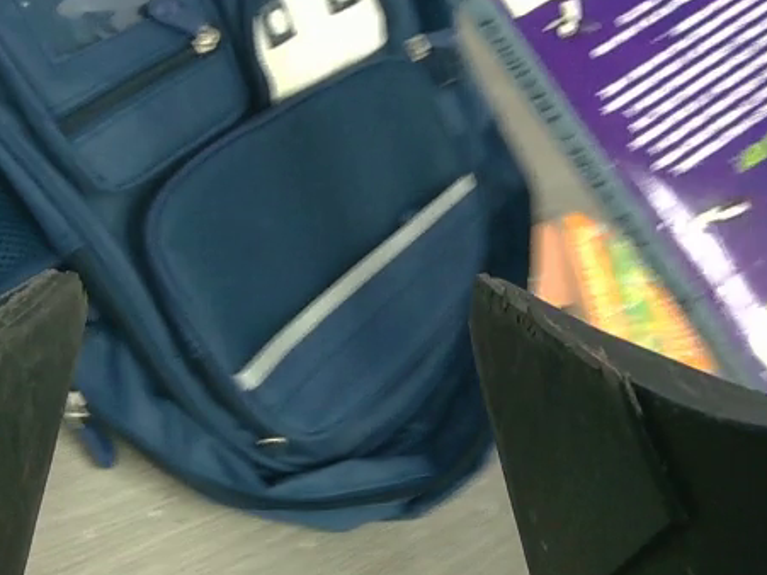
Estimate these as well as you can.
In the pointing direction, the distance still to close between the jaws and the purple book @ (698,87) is 9 cm.
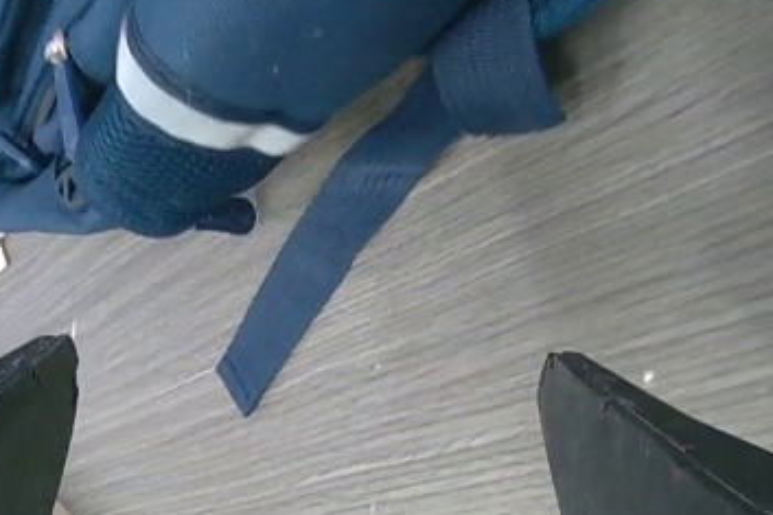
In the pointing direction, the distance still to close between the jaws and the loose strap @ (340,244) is 10 cm.
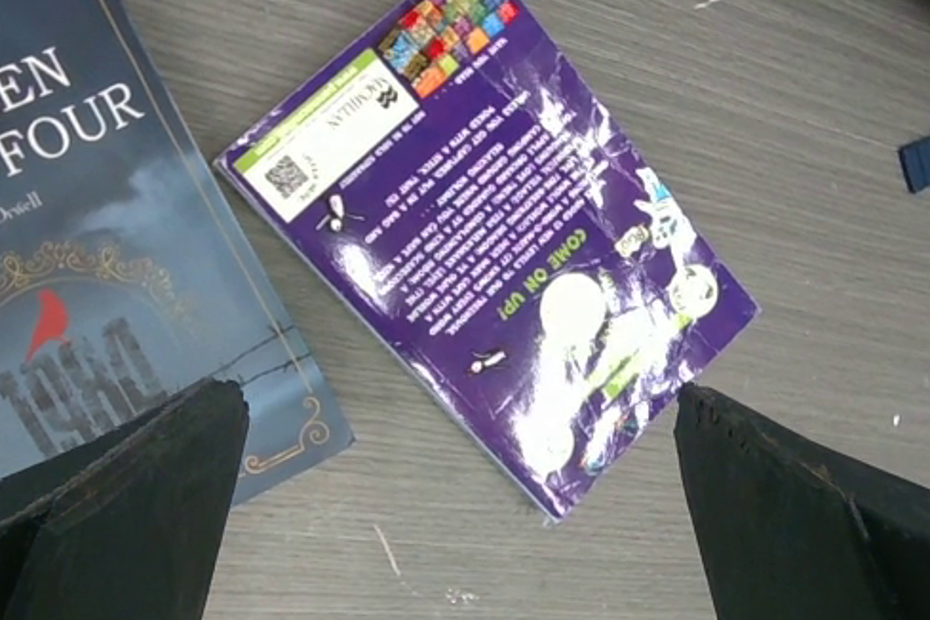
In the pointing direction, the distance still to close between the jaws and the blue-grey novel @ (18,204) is 10 cm.
